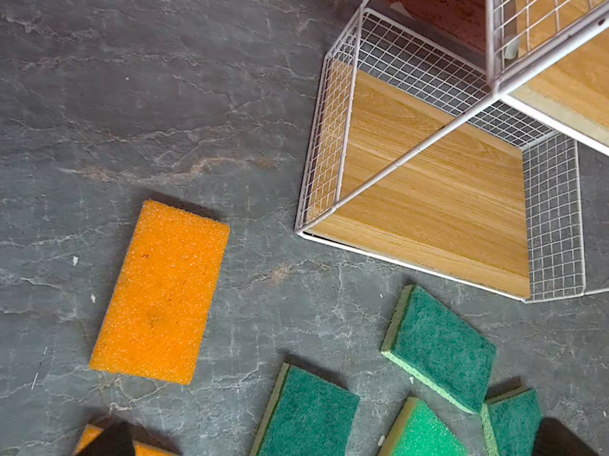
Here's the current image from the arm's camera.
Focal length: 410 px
Question: To decrease the gap between the orange sponge at pixel x=166, y=284 and the dark green sponge at pixel x=435, y=346 by moving only the orange sponge at pixel x=166, y=284, do I sweep it left or right in the image?
Options: left | right
Answer: right

Question: If the robot turns its camera a little to the left, does the dark green sponge at pixel x=435, y=346 move toward the middle of the view?
Options: no | yes
Answer: no

